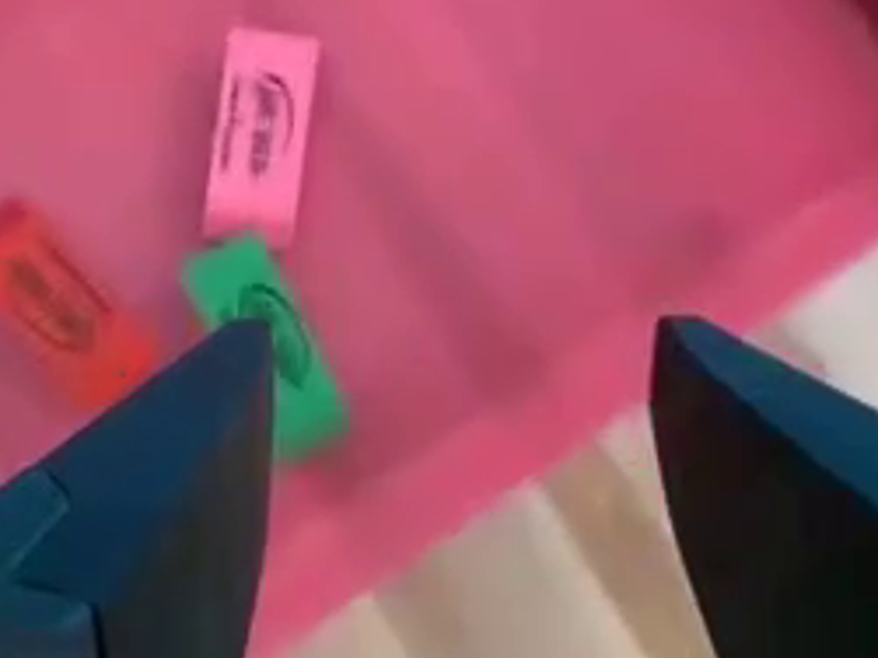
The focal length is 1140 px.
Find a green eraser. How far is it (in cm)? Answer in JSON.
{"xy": [236, 288], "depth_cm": 25.1}
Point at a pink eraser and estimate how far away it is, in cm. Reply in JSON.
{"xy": [253, 201], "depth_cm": 25.7}
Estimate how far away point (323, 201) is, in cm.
26.7
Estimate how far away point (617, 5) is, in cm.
28.8
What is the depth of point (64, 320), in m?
0.248
